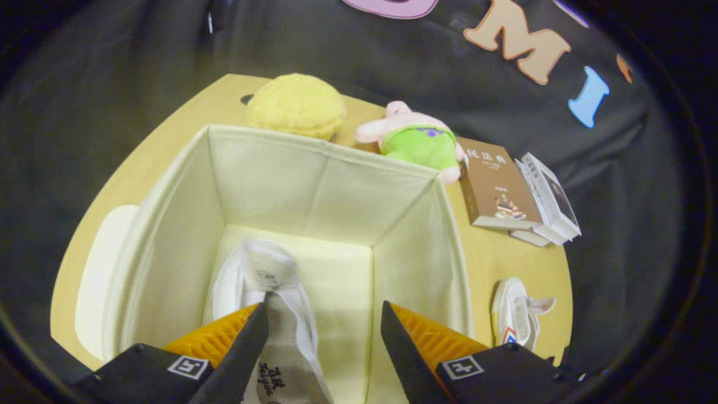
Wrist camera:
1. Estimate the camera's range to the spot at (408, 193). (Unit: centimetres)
21.8 centimetres.
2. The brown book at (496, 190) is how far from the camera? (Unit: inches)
18.6 inches.
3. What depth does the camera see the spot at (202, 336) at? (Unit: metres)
0.080 metres.
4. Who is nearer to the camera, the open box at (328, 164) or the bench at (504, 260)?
The open box.
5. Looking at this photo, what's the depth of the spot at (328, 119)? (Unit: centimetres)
35.4 centimetres.
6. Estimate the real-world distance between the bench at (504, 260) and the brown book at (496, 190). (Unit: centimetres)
17.4 centimetres.
